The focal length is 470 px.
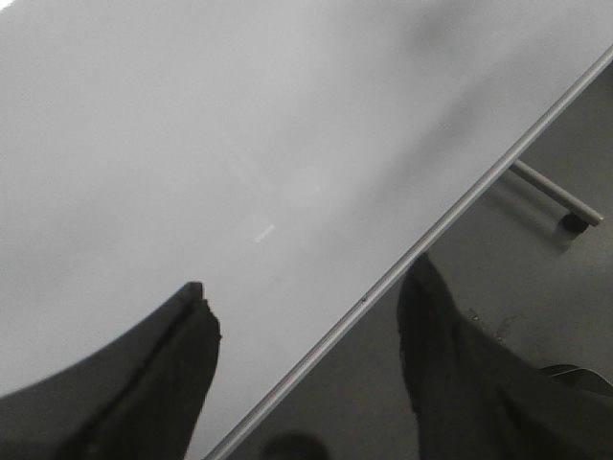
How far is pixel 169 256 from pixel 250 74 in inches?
5.41

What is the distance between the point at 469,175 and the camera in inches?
18.90

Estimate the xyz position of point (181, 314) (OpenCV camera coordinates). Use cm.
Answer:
(-2.7, 2.3, 10.0)

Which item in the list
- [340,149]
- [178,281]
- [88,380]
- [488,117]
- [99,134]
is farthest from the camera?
[488,117]

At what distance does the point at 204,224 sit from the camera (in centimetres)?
33.5

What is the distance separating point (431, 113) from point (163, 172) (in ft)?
0.80

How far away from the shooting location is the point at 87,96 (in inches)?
10.69

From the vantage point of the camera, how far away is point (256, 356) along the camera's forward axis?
39.6 cm

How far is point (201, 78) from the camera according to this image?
0.30m

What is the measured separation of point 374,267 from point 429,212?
80 mm

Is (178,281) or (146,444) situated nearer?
(146,444)

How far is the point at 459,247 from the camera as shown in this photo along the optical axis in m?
1.19

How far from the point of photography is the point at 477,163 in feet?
1.58

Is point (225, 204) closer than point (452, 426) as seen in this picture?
No

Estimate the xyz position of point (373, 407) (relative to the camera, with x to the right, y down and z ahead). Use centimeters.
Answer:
(14.6, 44.1, 104.6)

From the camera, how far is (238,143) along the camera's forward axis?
1.086ft

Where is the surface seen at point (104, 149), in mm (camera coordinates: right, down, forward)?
(-122, -35, 285)

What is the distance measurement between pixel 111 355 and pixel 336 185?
31.4cm

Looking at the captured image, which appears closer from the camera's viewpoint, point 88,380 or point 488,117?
point 88,380

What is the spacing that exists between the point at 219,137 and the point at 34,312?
0.16m

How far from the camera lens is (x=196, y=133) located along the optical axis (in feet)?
1.03

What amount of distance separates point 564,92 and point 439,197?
20.6 cm

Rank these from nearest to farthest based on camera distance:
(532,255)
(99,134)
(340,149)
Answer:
(99,134) < (340,149) < (532,255)
